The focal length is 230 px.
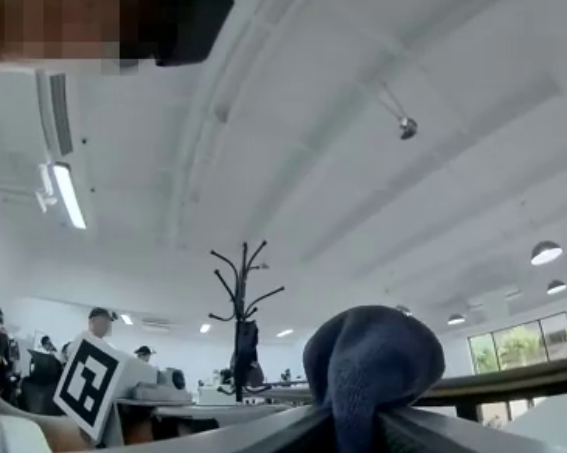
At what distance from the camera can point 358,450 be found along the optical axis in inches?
2.58

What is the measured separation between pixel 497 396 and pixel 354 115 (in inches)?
140.37

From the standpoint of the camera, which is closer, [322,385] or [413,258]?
[322,385]

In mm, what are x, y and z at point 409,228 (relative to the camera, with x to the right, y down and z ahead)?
(2756, -49, 4790)

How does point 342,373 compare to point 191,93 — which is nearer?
point 342,373

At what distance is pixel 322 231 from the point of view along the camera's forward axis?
5.142m

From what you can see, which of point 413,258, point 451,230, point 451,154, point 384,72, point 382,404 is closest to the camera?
point 382,404

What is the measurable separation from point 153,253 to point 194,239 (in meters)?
1.191

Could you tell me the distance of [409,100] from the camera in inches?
116.69

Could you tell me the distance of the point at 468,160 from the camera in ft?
11.029

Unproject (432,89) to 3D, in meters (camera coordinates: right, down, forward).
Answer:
(1.879, -2.040, 2.766)

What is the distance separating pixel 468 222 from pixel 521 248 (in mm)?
1860

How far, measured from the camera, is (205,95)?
303.9 cm

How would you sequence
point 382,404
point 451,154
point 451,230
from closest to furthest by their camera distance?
point 382,404
point 451,154
point 451,230

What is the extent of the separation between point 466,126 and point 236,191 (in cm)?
394.7

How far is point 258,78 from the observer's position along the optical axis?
2973 mm

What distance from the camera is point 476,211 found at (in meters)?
3.987

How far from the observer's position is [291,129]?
3.504 meters

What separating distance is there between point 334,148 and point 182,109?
2.189m

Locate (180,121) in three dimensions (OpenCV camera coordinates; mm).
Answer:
(-1426, -1453, 3308)

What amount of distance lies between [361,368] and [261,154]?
393.7 centimetres

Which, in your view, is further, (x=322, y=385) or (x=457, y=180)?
(x=457, y=180)

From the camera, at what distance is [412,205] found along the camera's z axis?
4350mm
